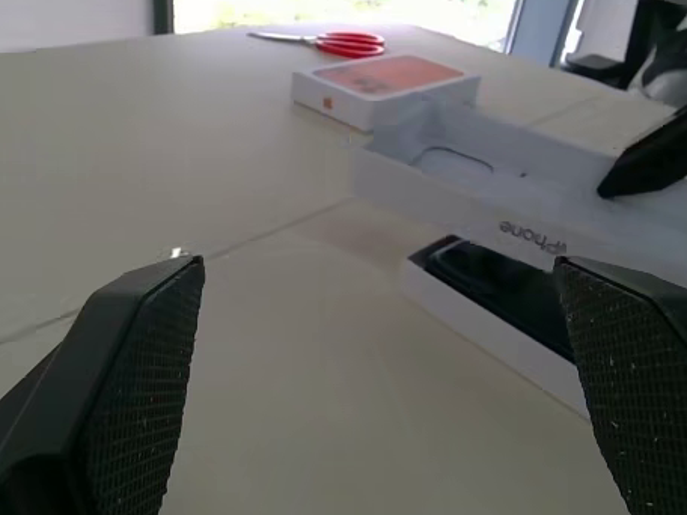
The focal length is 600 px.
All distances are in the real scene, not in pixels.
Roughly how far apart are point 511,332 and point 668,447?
19.8 centimetres

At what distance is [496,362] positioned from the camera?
0.909ft

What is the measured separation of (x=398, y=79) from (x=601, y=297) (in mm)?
477

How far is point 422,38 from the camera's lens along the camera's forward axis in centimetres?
82.3

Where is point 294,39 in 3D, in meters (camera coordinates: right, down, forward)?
(-0.059, -0.263, 0.703)

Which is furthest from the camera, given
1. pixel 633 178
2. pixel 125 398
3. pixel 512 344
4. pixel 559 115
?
pixel 559 115

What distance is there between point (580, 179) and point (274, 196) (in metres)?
0.184

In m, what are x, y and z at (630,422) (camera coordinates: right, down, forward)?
(0.038, 0.022, 0.081)

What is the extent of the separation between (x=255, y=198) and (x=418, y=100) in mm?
218

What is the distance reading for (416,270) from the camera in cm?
29.7

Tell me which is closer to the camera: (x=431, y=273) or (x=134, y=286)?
(x=134, y=286)

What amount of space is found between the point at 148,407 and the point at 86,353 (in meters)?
0.012

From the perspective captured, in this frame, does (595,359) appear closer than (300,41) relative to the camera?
Yes

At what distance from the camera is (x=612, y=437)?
0.282 feet

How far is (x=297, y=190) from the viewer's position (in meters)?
0.385

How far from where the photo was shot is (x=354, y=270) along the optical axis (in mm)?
321

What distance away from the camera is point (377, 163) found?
0.303 metres

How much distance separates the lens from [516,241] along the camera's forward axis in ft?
0.906

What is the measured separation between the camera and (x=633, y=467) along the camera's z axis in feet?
0.263

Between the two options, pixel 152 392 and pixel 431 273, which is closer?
pixel 152 392

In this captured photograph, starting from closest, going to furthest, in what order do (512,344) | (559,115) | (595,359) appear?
(595,359), (512,344), (559,115)

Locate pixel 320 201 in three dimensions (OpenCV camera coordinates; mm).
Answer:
(-15, -36, 377)

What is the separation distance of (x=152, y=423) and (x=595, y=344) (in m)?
0.064
